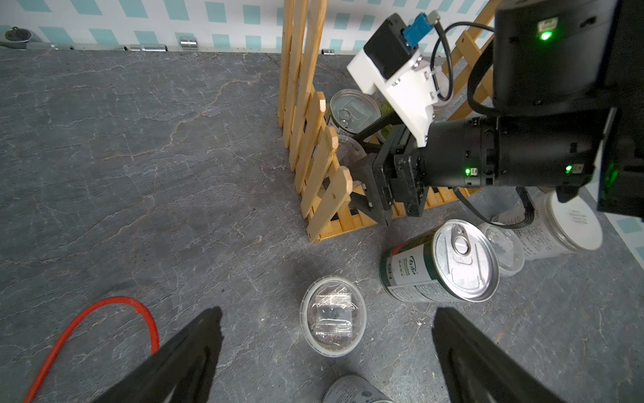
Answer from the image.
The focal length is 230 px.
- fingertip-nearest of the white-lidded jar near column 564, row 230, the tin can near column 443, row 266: the tin can
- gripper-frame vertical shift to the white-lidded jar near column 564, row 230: down by 8.6 cm
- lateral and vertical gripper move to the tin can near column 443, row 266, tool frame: right by 11.3 cm and down by 6.6 cm
